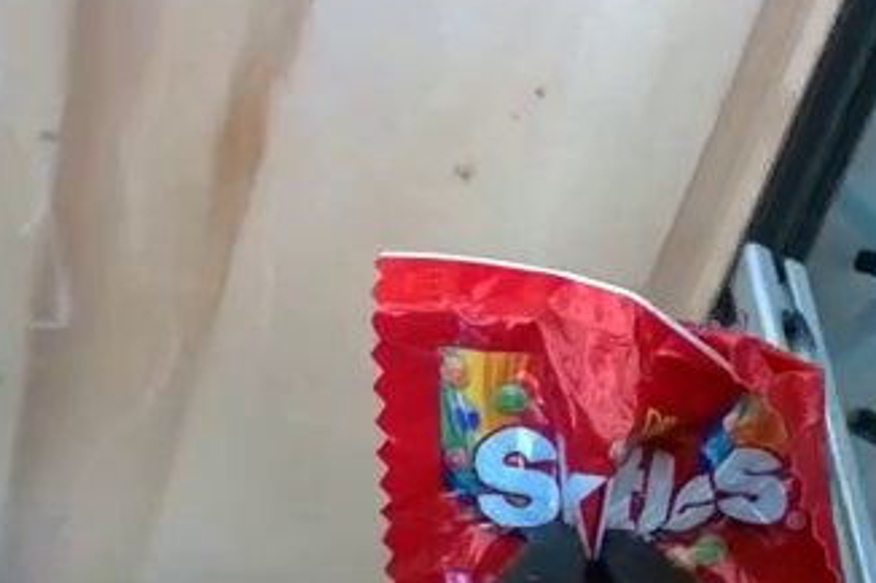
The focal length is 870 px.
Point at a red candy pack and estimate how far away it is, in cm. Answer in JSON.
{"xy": [600, 417], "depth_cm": 10.1}
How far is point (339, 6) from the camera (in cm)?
12.6
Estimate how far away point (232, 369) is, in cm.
13.9
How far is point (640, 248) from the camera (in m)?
0.168
